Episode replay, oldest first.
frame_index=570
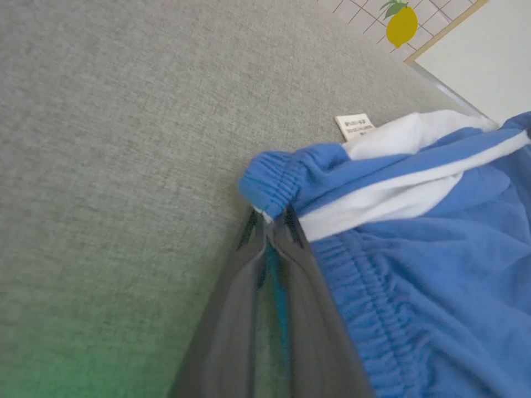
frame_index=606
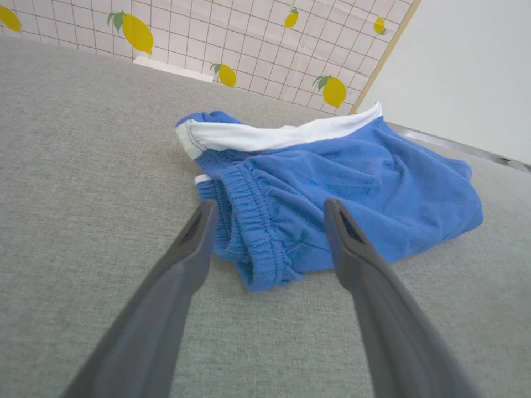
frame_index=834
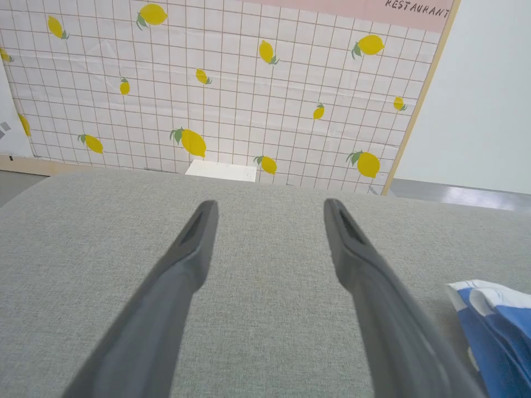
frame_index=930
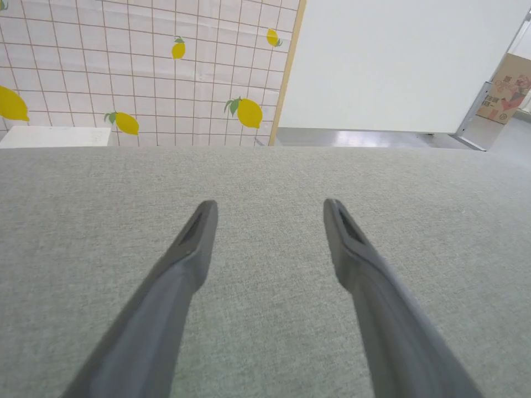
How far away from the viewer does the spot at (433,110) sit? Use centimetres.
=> 128
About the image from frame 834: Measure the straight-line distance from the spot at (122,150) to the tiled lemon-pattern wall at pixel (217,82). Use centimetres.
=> 40
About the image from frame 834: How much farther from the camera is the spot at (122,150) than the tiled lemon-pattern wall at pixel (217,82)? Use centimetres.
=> 12
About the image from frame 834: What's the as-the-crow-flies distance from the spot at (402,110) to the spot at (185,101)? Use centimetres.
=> 66
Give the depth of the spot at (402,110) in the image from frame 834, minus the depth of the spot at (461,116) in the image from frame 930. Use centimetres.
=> -57
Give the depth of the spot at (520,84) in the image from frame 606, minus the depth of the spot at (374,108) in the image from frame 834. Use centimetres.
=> 21
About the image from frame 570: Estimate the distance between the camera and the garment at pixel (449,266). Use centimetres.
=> 13
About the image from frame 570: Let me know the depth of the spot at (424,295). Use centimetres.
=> 12
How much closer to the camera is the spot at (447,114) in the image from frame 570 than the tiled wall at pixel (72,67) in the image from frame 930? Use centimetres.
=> 38
